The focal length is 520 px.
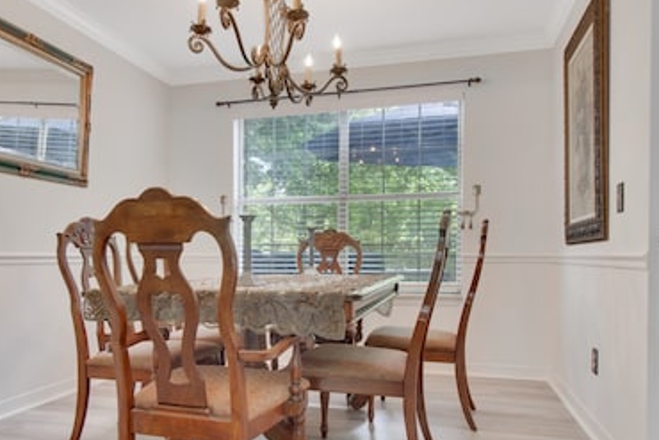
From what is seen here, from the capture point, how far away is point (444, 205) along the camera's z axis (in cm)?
391

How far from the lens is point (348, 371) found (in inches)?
76.3

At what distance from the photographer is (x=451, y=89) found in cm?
390

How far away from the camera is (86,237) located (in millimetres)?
2376

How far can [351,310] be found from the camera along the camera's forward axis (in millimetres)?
1653

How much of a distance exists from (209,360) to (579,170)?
2.18 m

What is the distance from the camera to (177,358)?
2104 mm

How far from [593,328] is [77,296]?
7.86ft

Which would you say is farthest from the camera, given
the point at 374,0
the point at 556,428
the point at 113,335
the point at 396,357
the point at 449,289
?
the point at 449,289

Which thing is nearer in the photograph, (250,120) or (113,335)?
(113,335)

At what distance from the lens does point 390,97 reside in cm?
399

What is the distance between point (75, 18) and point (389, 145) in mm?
2295

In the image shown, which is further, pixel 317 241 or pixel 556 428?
pixel 317 241

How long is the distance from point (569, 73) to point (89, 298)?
2.88 metres

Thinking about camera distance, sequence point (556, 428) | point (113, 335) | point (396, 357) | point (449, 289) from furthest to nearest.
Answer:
point (449, 289) → point (556, 428) → point (396, 357) → point (113, 335)

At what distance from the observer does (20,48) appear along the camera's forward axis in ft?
9.13

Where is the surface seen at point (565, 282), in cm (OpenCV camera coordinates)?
(142, 39, 327)

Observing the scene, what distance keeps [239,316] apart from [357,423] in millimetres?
1283

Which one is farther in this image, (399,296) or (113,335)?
(399,296)

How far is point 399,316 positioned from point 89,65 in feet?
9.06

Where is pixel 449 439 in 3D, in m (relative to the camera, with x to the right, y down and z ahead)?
(0.55, 1.01, 2.37)

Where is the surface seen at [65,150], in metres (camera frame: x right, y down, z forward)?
(-1.62, -0.42, 3.09)

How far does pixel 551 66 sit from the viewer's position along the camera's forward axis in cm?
374
